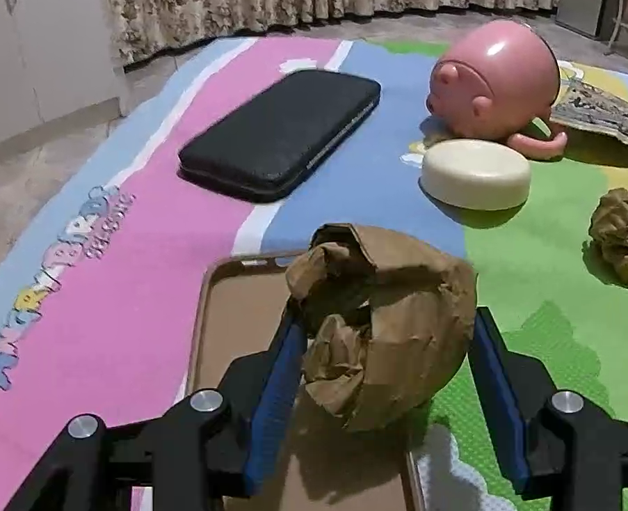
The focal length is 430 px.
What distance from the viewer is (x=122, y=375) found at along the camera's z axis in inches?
6.16

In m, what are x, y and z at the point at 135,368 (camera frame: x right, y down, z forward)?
(-0.072, 0.046, 0.158)

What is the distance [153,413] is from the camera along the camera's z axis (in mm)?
145

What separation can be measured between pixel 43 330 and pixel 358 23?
7.762 ft

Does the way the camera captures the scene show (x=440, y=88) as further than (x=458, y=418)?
Yes

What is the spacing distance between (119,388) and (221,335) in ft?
0.159

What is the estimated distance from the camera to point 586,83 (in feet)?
0.972

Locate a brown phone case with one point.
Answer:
(315, 475)

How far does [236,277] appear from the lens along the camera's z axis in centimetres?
19.1

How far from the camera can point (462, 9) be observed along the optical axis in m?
2.335

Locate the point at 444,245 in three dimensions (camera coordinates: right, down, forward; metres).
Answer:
(0.061, -0.004, 0.196)

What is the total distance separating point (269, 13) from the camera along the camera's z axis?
1.963m

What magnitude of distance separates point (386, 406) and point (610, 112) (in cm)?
27.0

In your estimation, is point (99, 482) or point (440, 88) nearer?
point (99, 482)

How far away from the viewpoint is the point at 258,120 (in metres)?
0.271

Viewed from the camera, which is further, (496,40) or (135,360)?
(496,40)

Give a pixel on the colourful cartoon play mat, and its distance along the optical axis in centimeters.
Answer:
(108, 272), 19.7 centimeters

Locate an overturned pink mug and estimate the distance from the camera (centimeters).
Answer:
(496, 88), 22.7 centimeters

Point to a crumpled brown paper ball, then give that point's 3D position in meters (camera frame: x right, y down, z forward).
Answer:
(386, 321), at (0.017, 0.016, 0.101)

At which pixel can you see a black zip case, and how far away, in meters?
[282,134], 0.259 meters

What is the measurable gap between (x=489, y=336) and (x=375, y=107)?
24.4cm

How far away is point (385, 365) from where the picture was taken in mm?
99
